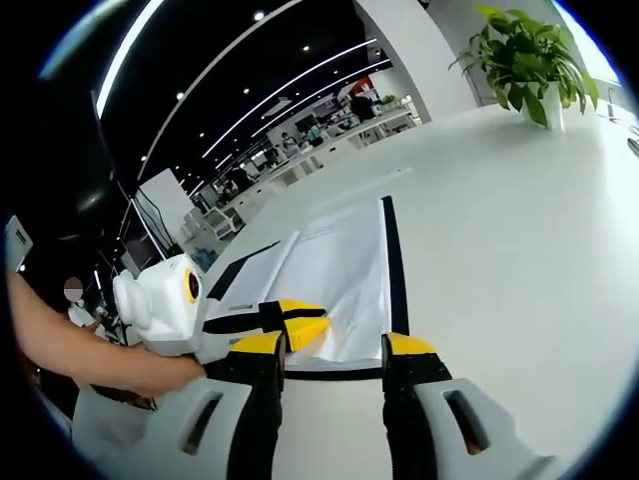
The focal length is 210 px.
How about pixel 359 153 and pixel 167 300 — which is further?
pixel 359 153

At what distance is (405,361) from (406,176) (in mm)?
418

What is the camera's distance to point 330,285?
24.8cm

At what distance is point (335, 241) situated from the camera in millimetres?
330

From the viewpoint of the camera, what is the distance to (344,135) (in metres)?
2.442

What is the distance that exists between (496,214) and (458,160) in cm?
22.1

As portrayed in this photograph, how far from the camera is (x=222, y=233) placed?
3136 millimetres

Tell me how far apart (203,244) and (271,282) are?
12.777 ft

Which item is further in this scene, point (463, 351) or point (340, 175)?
point (340, 175)

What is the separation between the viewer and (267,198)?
8.692 feet

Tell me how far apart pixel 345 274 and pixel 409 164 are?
36.7 centimetres

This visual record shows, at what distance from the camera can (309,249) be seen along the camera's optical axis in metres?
0.352

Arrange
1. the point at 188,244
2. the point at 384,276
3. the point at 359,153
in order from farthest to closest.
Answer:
the point at 188,244 > the point at 359,153 > the point at 384,276

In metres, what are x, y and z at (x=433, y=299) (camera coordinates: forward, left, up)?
(0.170, -0.096, -0.050)

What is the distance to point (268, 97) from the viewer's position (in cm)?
415.5

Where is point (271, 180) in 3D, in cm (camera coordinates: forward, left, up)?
(266.7, 76.5, 86.0)

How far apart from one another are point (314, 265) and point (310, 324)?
0.400ft

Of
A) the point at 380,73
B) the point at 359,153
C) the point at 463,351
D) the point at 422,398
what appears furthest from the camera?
the point at 380,73

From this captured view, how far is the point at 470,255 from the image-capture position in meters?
0.180

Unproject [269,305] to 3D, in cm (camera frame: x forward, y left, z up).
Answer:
(20.9, 6.2, -6.3)

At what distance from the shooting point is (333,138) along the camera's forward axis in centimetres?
276.7

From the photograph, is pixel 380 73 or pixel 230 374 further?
pixel 380 73

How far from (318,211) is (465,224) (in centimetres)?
37.3
